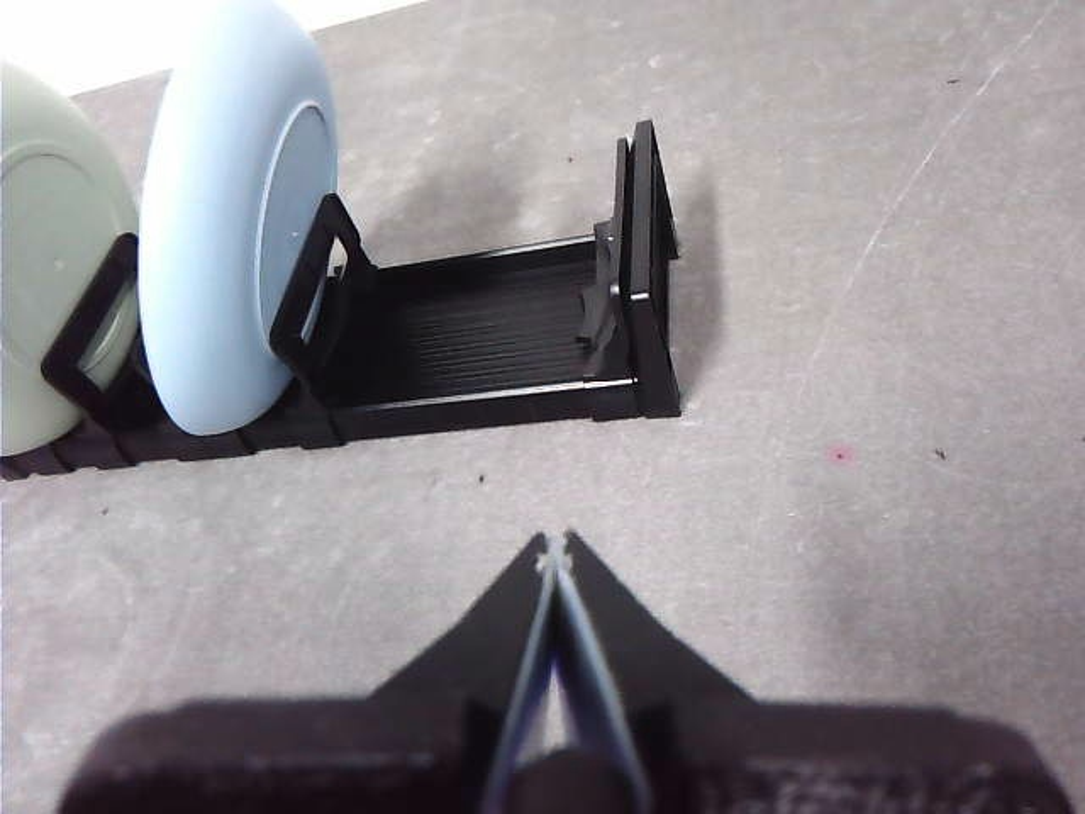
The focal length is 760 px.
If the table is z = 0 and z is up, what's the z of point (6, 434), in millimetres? It's 55 mm up.
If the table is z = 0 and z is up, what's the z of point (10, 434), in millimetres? Its height is 54 mm.
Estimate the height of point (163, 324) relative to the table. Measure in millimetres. Its height is 129 mm.
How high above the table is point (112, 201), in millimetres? Its height is 94 mm.
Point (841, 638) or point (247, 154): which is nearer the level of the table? It's point (841, 638).
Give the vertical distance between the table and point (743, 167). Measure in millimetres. Its height is 0 mm.
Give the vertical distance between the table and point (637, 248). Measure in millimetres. It's 76 mm up.
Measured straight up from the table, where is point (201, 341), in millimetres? It's 113 mm up.
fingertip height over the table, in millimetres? The drop is 168 mm.
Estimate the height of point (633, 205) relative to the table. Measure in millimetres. Its height is 76 mm.
